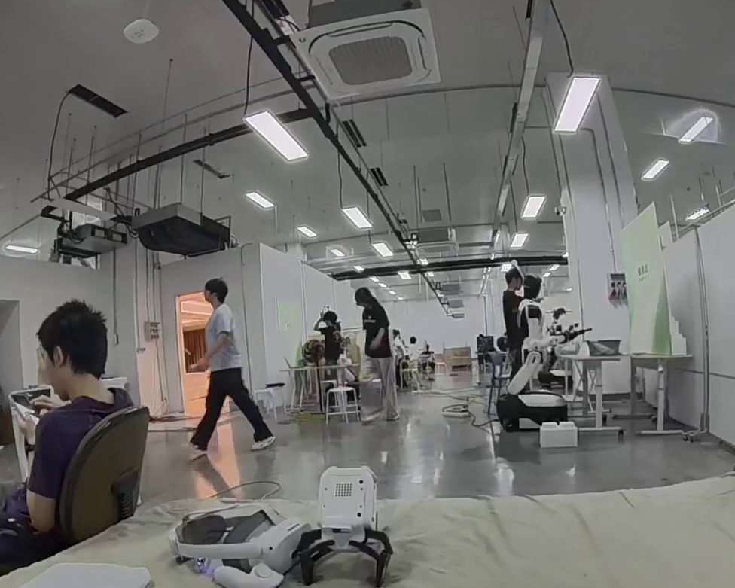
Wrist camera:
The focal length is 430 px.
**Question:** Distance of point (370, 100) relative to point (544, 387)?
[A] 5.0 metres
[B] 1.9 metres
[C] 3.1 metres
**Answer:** [A]

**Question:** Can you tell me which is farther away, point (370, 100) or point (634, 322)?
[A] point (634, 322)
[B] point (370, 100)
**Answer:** [B]

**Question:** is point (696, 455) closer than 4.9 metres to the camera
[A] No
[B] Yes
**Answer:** [B]

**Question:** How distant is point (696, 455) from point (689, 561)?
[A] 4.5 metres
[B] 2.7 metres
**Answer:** [B]

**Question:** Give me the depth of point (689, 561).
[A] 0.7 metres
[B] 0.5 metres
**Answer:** [B]

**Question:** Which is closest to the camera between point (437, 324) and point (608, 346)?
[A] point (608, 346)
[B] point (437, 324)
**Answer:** [A]

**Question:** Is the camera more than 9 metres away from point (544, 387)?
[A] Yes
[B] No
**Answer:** [B]

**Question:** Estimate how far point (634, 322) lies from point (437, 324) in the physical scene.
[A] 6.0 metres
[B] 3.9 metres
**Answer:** [B]

